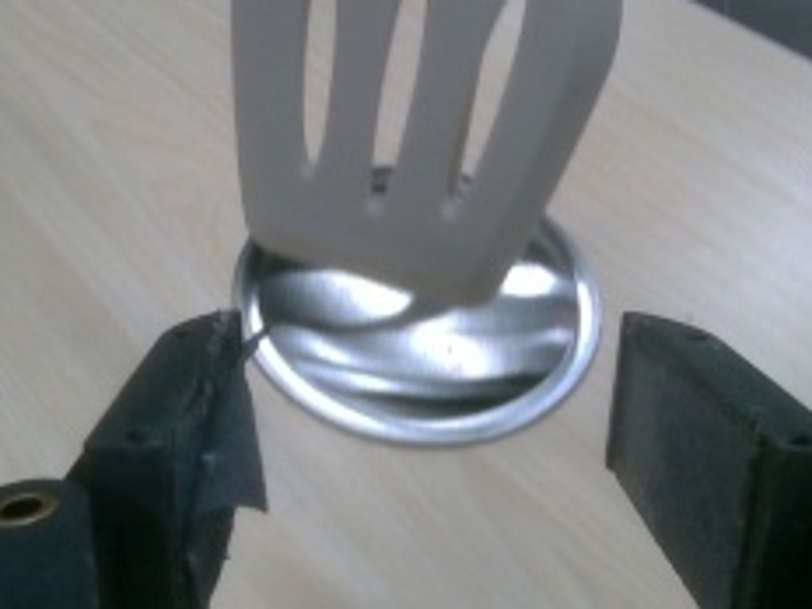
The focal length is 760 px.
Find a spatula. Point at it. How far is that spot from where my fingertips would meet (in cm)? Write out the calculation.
Where the fingertips would meet: pixel (419, 359), depth ≈ 11.2 cm
Spatula: pixel (418, 225), depth ≈ 16.7 cm
Ahead = object depth - fingertip depth = 16.7 - 11.2 = 5.5 cm
Right of the fingertips ≈ 0.4 cm
Down from the fingertips ≈ -2.6 cm
Straight-line distance = √(ahead² + right² + down²) = √(5.5² + 0.4² + (-2.6)²) = 6.1 cm
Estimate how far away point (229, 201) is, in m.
0.338
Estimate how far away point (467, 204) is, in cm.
16.4
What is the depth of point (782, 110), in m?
0.408
